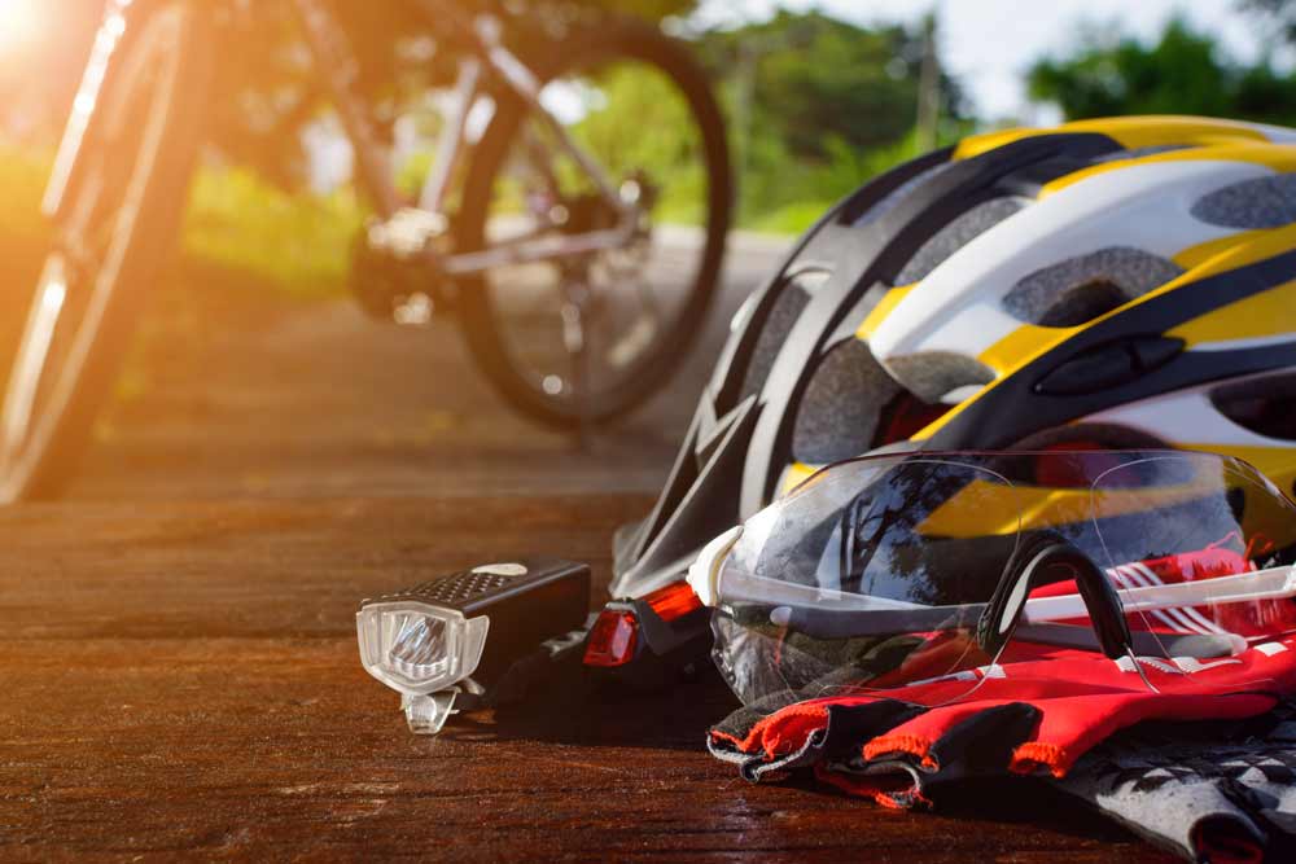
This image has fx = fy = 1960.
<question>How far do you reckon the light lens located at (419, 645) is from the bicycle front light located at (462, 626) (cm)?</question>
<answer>Straight line: 1.6 centimeters.</answer>
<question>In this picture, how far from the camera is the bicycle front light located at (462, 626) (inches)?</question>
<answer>About 22.3 inches.</answer>
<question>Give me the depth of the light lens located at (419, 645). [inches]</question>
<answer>22.6 inches or so.</answer>
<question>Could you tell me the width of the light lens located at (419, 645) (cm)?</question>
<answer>3.6 centimeters wide.</answer>
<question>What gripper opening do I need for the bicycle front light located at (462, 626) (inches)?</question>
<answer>Somewhere near 1.3 inches.</answer>
